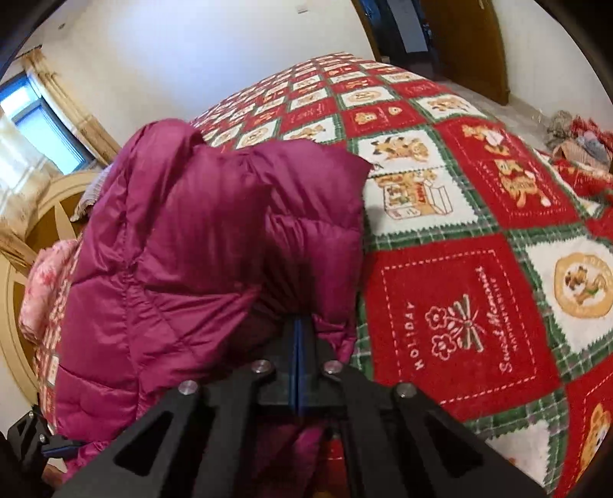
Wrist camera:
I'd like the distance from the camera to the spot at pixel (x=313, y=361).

3.2 inches

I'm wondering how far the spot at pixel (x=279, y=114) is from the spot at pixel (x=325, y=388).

16.6 inches

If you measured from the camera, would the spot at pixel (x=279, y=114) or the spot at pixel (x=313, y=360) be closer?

The spot at pixel (x=313, y=360)

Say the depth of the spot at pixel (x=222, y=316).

3.4 inches

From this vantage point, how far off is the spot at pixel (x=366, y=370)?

3.8 inches

